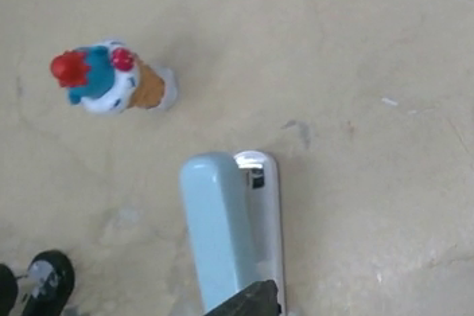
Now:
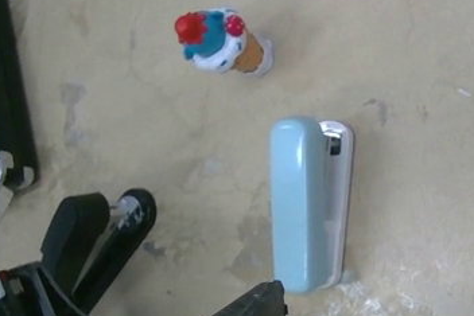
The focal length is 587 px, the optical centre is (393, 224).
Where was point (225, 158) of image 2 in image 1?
[140, 205]
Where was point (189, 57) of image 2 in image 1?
[76, 101]
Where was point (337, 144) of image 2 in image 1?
[259, 176]
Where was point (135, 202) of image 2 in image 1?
[48, 266]
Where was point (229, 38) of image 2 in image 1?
[119, 74]
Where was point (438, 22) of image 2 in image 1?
[350, 27]
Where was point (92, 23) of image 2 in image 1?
out of view
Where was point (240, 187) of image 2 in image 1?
[161, 235]
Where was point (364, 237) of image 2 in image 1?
[304, 273]
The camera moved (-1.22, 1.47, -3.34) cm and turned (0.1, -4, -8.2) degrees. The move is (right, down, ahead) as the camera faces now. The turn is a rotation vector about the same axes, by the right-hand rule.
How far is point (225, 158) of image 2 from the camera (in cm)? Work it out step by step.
In image 1: (140, 205)
Lens distortion: small
Without the rotation = (140, 205) rotated by (-0.1, 4, 8.2) degrees = (192, 174)
Shift in x = 192 - 225 = -33 px
Pixels from centre = 192 - 393 = -201 px
Depth = (focal length × move right - pixels from centre × move ahead) / shift = (587 × (-1.22) - (-201) × (-3.34)) / (-33) = (-716.14 - 671.34) / (-33) = -1387.48 / (-33) = 42.0 cm
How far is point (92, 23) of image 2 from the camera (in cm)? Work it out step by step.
In image 1: out of view, so can't triangulate
Depth by eye ≈ 48.3 cm
